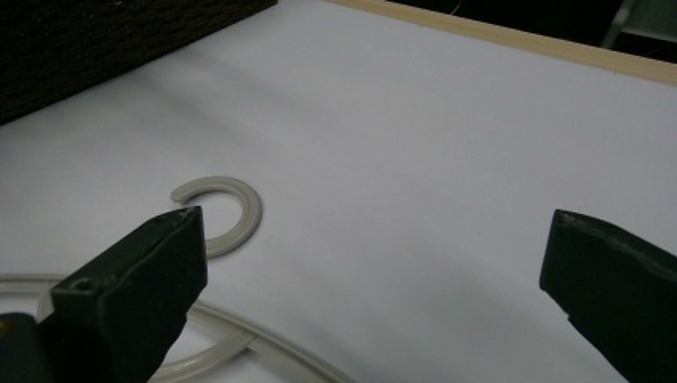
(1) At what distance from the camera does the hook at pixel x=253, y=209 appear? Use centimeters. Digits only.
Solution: 22.4
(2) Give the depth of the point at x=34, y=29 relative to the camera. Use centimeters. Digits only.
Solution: 29.6
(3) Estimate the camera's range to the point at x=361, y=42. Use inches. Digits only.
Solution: 15.1
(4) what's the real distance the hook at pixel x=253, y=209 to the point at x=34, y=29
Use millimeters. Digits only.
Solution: 264
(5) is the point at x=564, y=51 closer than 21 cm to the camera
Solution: No
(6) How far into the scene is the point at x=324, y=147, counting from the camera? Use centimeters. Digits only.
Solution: 26.6
